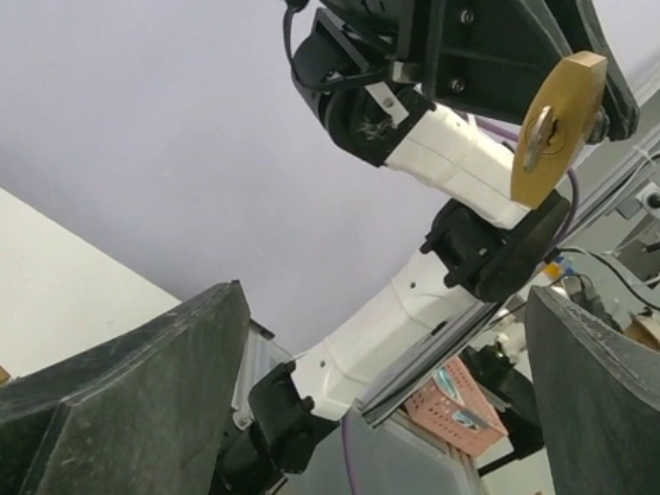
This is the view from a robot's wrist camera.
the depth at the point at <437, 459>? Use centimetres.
Estimated at 107.3 cm.
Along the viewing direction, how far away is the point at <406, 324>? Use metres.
Roughly 0.555 m from the viewpoint.
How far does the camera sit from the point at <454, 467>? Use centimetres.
The depth is 109.6 cm.
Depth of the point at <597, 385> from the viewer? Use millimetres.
Around 88 mm.
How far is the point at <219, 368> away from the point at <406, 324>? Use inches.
I'd say 17.1 in.
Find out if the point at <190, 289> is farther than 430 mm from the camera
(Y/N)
Y.
